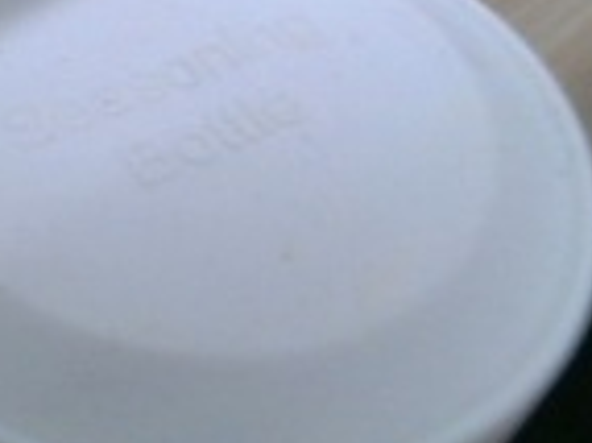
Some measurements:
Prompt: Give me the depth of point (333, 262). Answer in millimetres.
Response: 66 millimetres

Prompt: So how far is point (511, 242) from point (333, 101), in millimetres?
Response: 17 millimetres

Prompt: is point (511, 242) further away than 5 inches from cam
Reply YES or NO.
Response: NO

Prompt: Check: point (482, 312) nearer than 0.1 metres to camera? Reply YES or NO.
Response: YES

